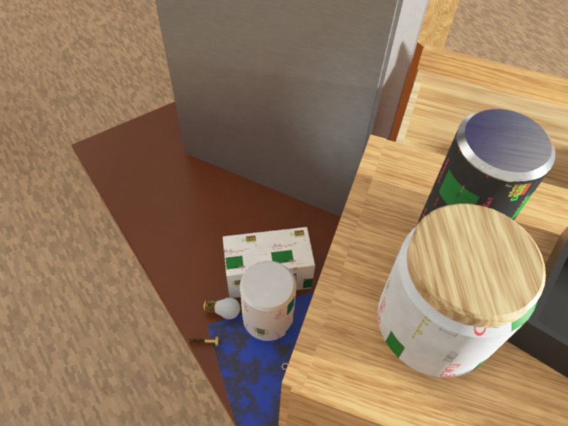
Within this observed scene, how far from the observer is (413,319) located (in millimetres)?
334

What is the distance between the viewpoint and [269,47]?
2.180 feet

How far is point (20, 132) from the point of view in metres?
2.200

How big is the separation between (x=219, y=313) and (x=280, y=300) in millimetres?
128

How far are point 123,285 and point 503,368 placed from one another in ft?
5.257

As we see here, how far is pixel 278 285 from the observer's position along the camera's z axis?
2.230 feet

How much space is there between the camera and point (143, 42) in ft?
8.367

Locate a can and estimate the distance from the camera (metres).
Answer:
[268, 299], 0.667 metres

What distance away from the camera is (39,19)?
2.632 metres

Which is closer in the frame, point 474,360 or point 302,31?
point 474,360

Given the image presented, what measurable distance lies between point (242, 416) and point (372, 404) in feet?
1.203

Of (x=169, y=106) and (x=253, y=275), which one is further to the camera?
(x=169, y=106)

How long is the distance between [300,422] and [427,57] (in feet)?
1.442

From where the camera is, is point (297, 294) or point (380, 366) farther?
point (297, 294)

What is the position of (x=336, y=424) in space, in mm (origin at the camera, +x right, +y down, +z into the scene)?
(40, 163, 402)

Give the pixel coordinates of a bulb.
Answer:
(224, 307)

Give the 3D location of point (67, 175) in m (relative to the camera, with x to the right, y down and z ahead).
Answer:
(-0.862, -0.152, 2.078)

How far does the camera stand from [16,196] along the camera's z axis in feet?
6.605

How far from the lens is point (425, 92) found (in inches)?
25.93
